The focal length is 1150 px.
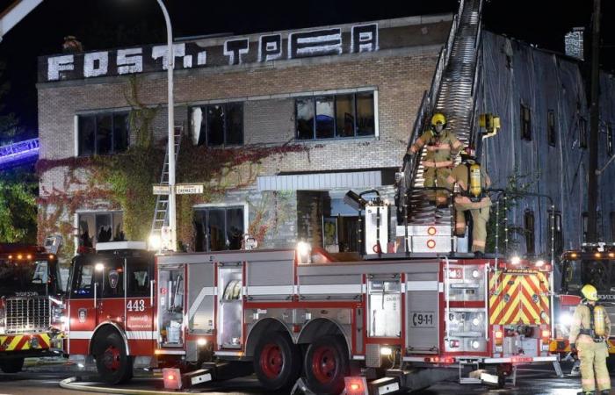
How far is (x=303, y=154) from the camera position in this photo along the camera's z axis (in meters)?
31.7

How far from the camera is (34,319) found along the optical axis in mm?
21469

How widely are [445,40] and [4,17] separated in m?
15.4

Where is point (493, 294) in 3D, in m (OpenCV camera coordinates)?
(2.47, 1.29, 15.27)

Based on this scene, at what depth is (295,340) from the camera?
16.8 meters

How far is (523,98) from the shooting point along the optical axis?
3319cm

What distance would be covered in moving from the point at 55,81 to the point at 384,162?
36.6 ft

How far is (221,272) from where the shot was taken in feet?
59.0

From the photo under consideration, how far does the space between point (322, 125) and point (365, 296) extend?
52.0ft

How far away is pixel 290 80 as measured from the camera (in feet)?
104

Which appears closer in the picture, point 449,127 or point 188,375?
point 188,375

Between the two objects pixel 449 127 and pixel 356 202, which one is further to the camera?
pixel 449 127

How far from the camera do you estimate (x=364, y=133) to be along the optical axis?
102ft

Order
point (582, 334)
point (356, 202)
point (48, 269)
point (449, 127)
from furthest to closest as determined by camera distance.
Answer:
1. point (449, 127)
2. point (48, 269)
3. point (356, 202)
4. point (582, 334)

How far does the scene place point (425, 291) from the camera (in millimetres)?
15383

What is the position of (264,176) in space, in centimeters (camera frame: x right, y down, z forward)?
(-116, -56, 3130)

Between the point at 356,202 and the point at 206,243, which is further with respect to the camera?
the point at 206,243

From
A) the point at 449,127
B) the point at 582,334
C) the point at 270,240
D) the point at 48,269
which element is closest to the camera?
the point at 582,334

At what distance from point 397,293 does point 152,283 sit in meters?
4.89

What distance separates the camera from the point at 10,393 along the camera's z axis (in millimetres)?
17516

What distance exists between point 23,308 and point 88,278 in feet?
7.71

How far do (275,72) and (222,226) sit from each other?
465 cm

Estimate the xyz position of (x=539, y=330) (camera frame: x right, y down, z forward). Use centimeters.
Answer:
(322, 185, 1597)
